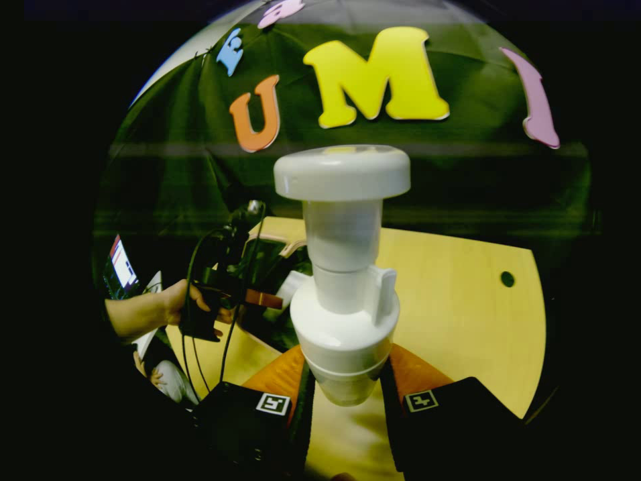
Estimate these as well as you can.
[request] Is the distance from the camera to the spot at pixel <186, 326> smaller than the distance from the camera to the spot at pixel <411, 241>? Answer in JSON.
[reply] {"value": true}
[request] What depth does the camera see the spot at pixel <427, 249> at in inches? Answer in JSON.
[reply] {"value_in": 22.0}
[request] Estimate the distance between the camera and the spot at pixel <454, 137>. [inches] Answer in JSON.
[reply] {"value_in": 17.2}
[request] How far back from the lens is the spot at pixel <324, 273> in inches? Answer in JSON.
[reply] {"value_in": 2.7}
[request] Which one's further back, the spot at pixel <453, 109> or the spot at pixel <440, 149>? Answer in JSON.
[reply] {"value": "spot at pixel <440, 149>"}
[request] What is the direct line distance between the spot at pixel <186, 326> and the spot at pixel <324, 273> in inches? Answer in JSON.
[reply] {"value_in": 12.3}
